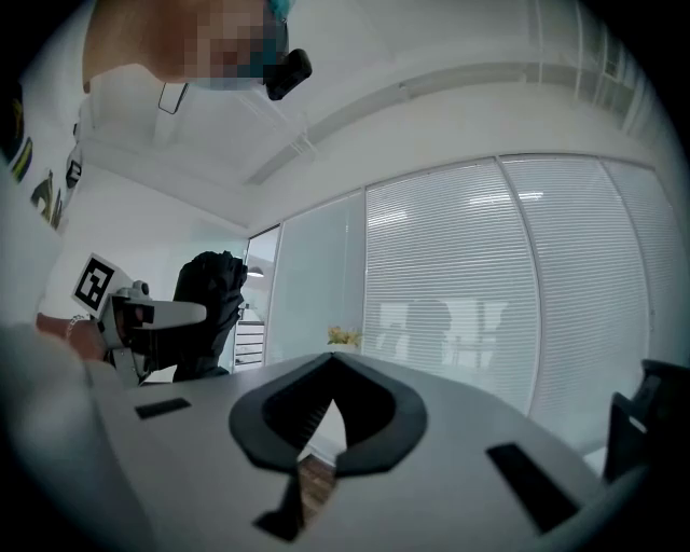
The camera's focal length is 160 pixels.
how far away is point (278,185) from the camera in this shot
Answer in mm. 2132 millimeters.
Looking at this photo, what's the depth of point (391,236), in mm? 1113 millimeters.
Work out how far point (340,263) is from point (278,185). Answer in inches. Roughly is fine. 69 inches.
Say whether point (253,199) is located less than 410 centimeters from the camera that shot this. Yes.
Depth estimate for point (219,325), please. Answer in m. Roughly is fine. 0.21 meters.
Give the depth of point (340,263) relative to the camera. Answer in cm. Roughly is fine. 129 centimeters.
